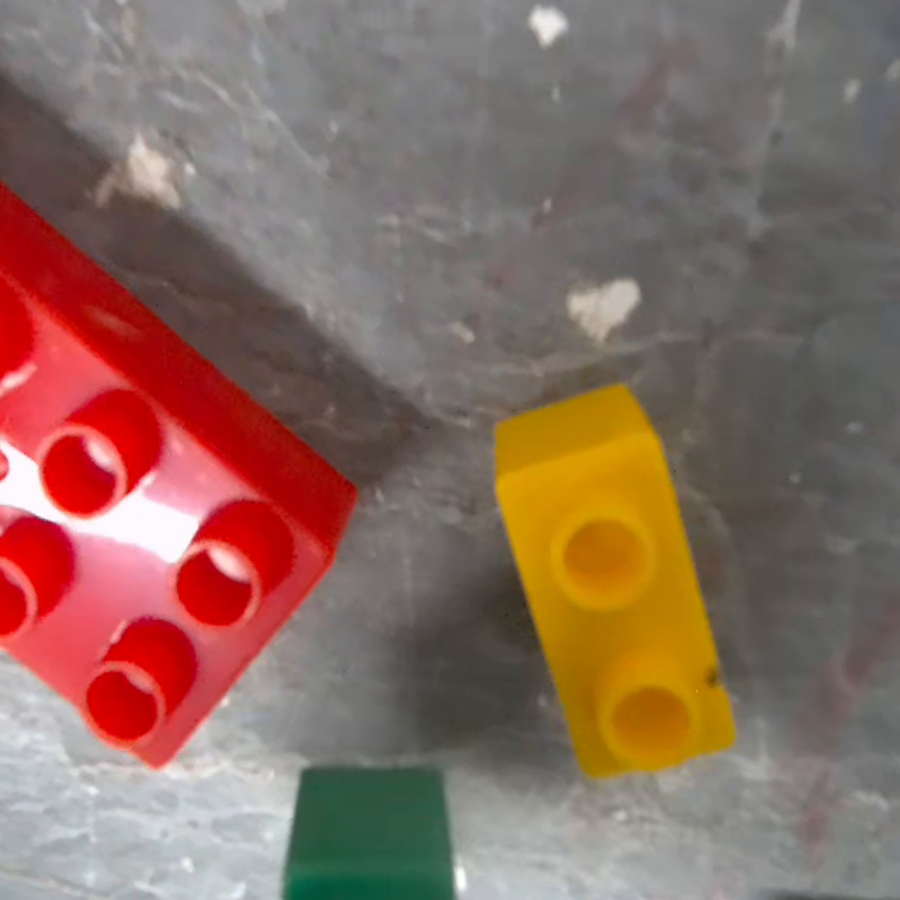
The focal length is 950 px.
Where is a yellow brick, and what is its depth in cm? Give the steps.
Location: (587, 491)
Edges: (530, 608), (692, 562)
Size in pixels = √((692 - 530)² + (608 - 562)²) = 168 px
Actual size ≈ 1.6 cm
Distance from the camera = focal length · actual size / size in pixels = 950 · 1.6 / 168 = 9.0 cm
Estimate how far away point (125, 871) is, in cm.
12.9
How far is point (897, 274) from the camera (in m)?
0.098
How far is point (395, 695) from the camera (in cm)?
11.8
